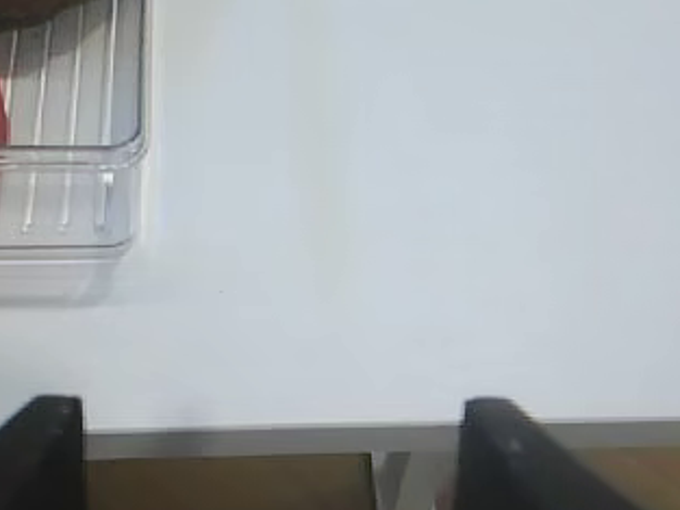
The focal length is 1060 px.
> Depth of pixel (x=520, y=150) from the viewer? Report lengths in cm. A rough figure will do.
about 37cm
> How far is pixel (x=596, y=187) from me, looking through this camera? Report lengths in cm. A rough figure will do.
about 36cm
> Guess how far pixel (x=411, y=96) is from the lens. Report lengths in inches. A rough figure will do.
about 15in
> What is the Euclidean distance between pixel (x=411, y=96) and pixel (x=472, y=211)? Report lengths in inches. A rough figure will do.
about 2in
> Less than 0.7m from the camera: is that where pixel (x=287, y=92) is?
yes
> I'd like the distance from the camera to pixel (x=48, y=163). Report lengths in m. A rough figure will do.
about 0.29m
